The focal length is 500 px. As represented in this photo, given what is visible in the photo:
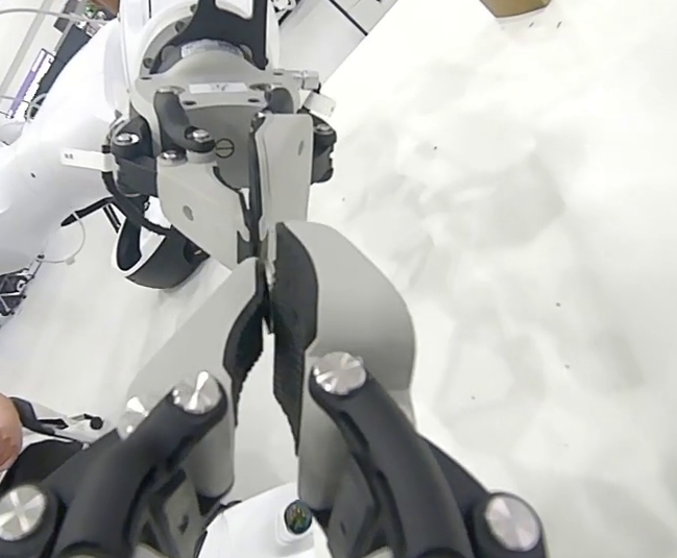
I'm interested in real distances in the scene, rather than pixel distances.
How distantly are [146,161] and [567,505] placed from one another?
21.0 centimetres

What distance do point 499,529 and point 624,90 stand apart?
25.2cm

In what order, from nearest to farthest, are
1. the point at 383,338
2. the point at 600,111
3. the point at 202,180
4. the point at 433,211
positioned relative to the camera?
the point at 383,338 → the point at 202,180 → the point at 600,111 → the point at 433,211

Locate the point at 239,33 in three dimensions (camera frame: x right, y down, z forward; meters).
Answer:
(-0.045, -0.119, 0.231)

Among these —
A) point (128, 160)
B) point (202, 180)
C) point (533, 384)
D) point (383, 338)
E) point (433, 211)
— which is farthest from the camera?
point (433, 211)

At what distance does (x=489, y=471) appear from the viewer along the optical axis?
22.6 centimetres

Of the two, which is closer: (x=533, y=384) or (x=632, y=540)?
(x=632, y=540)

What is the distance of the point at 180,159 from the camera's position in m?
0.18

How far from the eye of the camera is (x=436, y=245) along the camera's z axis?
1.014 feet

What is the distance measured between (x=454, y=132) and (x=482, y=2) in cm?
10.0

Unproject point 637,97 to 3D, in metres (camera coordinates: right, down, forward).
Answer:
(0.140, -0.085, 0.251)

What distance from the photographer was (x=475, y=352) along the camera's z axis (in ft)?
0.85

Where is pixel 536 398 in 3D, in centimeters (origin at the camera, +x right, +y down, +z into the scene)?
(8.3, 5.0, 22.6)

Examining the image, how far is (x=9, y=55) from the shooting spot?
4561 mm

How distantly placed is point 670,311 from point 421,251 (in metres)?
0.14

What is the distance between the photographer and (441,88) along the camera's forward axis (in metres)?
0.37

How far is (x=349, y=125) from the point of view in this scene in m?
0.46

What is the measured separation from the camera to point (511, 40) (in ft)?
1.11

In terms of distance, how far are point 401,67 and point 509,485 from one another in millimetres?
344

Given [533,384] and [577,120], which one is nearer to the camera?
[533,384]

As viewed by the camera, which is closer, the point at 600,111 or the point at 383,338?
the point at 383,338

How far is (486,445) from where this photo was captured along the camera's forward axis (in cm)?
23.2

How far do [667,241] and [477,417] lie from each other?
10.4 centimetres
